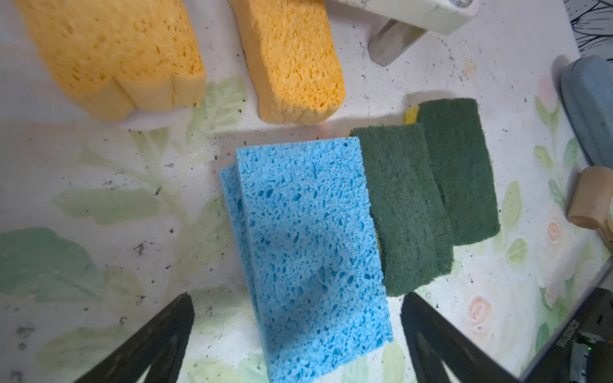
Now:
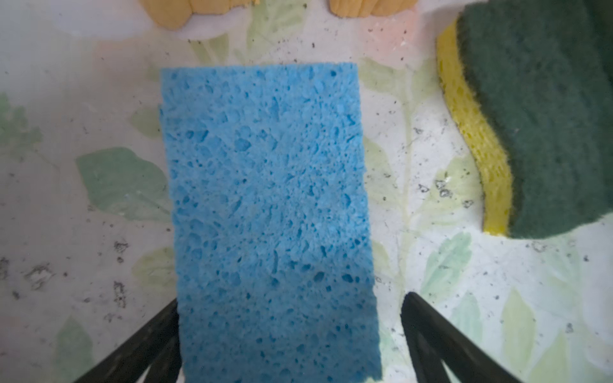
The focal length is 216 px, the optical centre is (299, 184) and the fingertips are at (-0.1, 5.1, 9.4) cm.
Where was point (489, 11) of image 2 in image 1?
[368, 134]
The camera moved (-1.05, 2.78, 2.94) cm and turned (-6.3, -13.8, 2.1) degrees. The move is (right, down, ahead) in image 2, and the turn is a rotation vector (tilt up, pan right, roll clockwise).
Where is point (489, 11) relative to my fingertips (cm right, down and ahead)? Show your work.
In image 1: (368, 134)
Lens distortion: small, but non-square pixels can throw off triangulation
Depth by eye ≈ 9.9 cm
Right of the camera ≈ 8.8 cm
Down from the camera ≈ -7.5 cm
From the fingertips = (right, down, depth) − fingertips = (8.8, -7.5, 9.9) − (-0.1, 5.1, 9.4) = (8.9, -12.6, 0.5) cm
If I closed now, would that point be between the fingertips? no
